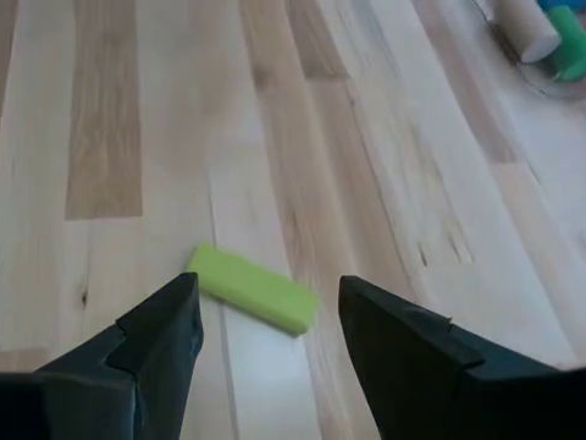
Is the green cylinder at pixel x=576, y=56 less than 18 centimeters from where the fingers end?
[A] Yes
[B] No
B

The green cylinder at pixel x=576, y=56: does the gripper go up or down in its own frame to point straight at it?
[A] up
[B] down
A

